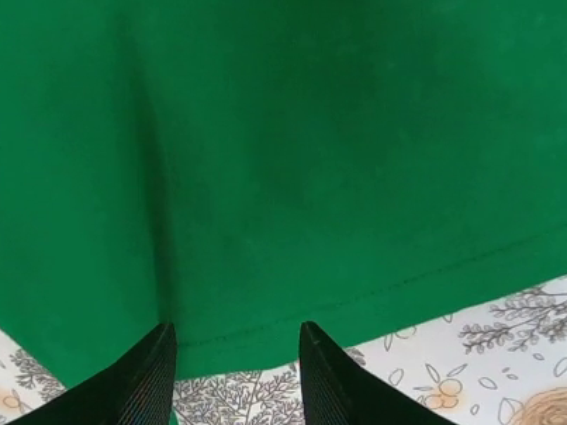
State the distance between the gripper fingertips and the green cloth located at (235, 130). 6.0 centimeters
